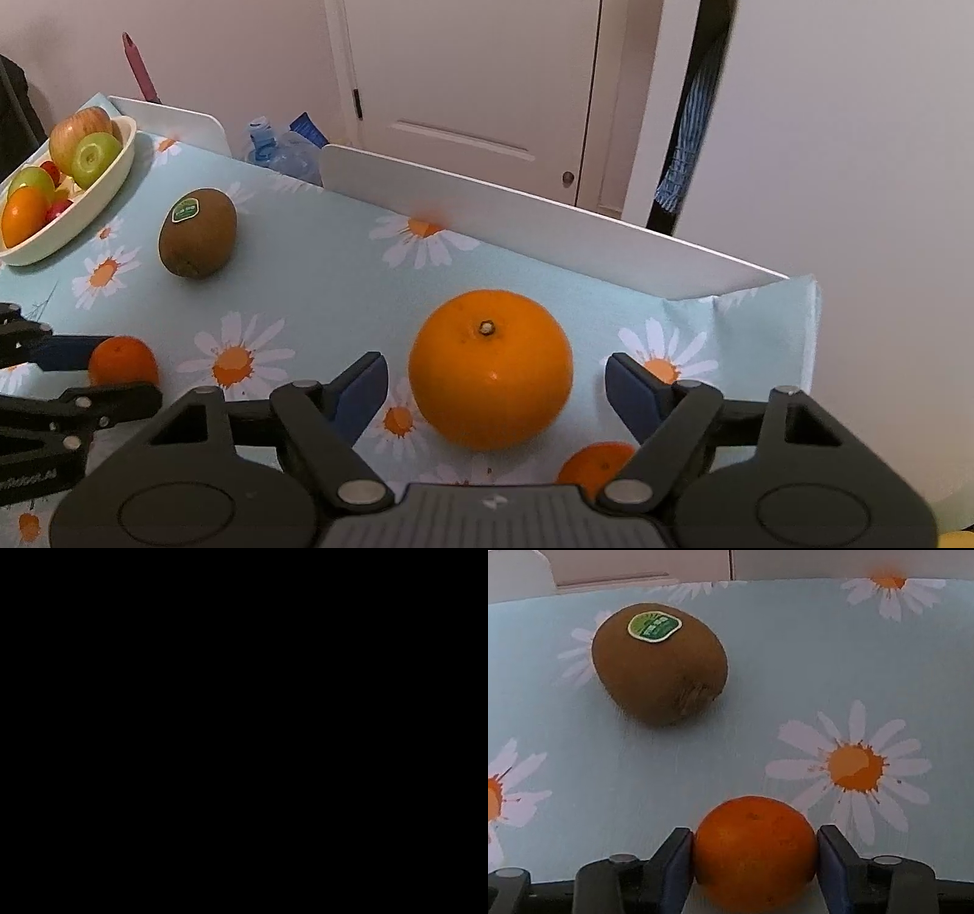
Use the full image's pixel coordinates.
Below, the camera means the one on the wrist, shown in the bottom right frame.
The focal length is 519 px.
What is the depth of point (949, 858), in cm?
17.0
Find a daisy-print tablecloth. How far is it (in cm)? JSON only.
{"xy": [936, 686], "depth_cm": 22.6}
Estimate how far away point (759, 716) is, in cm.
21.6
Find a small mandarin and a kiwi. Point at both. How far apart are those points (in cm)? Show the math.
Small mandarin: at (755, 855), depth ~ 13.2 cm
Kiwi: at (660, 664), depth ~ 19.2 cm
Gap across the image ~ 6.7 cm
Depth gap = 19.2 - 13.2 = 6.0 cm
Straight-line distance = sqrt(gap across the image**2 + depth gap**2) = sqrt(6.7**2 + 6.0**2) = 9.0 cm
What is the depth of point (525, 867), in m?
0.170
